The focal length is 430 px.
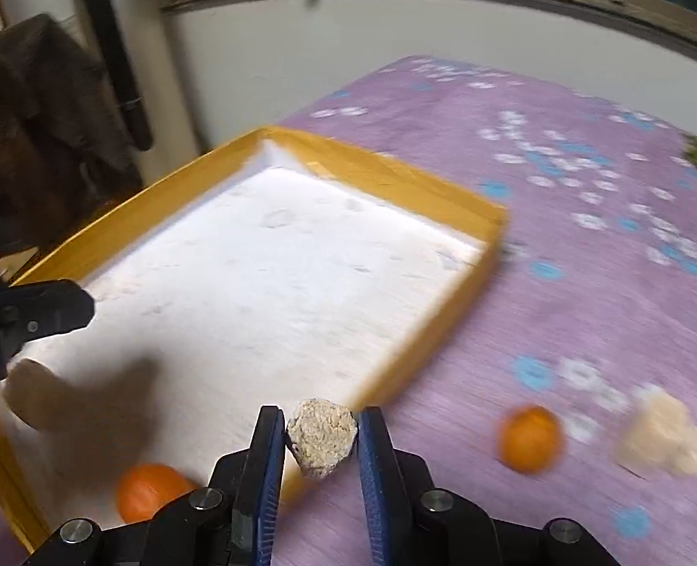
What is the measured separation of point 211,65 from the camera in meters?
1.700

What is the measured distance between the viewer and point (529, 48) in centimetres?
102.8

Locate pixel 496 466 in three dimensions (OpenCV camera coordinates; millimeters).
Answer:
(72, 86, 180)

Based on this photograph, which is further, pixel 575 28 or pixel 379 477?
pixel 575 28

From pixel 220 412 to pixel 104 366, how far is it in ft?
0.289

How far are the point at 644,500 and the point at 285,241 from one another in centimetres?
28.0

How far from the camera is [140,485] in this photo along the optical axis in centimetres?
14.9

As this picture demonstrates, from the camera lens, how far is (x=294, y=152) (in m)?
0.353

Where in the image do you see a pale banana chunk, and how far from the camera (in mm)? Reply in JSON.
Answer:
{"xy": [323, 445], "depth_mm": 113}

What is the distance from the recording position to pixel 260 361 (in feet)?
0.757

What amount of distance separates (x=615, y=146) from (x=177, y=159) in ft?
6.155

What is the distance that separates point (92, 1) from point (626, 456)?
193.1 centimetres

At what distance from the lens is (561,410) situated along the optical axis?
197 mm

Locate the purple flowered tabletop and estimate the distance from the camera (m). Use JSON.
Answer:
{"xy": [595, 332], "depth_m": 0.230}

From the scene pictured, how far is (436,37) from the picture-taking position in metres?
1.160

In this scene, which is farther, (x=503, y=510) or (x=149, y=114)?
(x=149, y=114)

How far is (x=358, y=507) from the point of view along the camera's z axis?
0.171 m

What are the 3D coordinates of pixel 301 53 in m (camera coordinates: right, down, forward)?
(-0.161, -0.876, 1.445)

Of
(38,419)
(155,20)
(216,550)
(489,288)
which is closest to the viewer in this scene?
(216,550)
